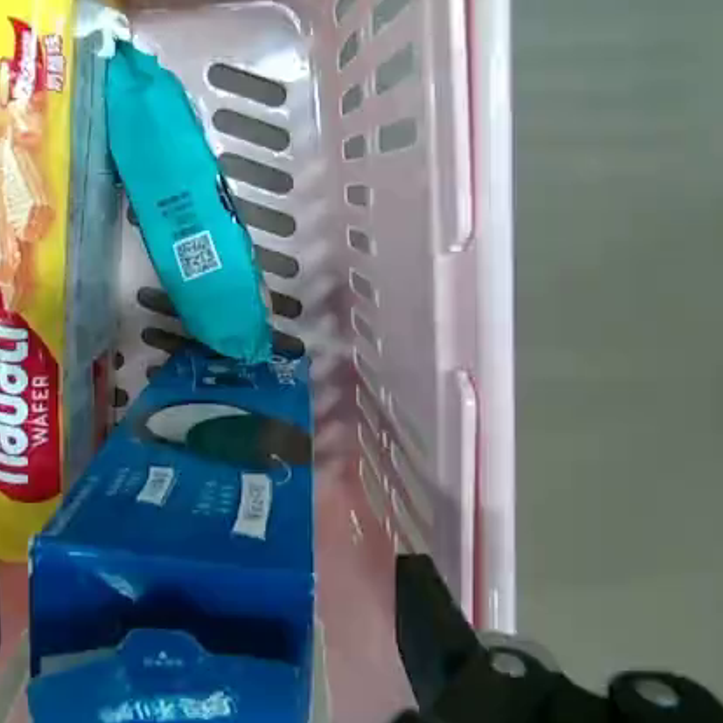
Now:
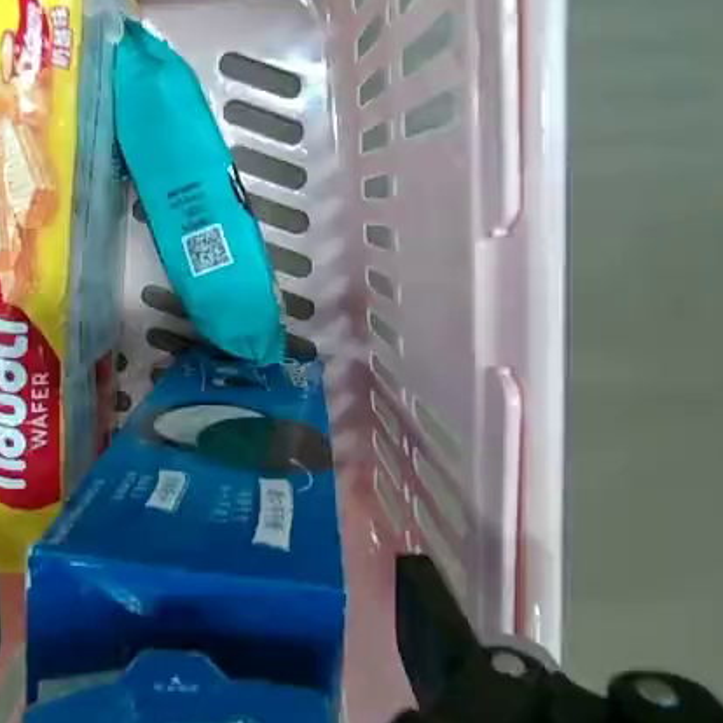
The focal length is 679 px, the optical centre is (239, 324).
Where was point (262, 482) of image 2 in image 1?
[244, 477]
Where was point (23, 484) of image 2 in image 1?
[25, 479]
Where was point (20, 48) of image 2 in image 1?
[15, 73]
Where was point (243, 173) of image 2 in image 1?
[231, 179]
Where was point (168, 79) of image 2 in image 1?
[157, 95]
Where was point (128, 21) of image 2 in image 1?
[119, 41]
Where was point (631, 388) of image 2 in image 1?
[606, 381]
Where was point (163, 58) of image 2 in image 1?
[152, 74]
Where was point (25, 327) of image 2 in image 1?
[25, 333]
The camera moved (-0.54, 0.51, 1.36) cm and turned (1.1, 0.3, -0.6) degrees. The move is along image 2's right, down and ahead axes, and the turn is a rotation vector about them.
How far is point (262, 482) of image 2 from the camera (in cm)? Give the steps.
In image 1: (244, 477)
Lens distortion: small
Without the rotation = (244, 477) rotated by (-1.1, -0.3, 0.6) degrees = (239, 491)
Parallax in x = 239 - 262 = -23 px
Pixels from centre = 239 - 239 = 0 px
Depth = (focal length * move right - pixels from centre * move ahead) / parallax = (679 * (-0.54) - 0 * 1.36) / (-23) = (-366.66 - 0) / (-23) = -366.66 / (-23) = 15.9 cm
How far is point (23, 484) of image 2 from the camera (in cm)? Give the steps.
In image 1: (25, 479)
Lens distortion: small
Without the rotation = (25, 479) rotated by (-1.1, -0.3, 0.6) degrees = (18, 491)
Parallax in y = 491 - 484 = 7 px, too small to triangulate
Depth by eye ≈ 20.7 cm
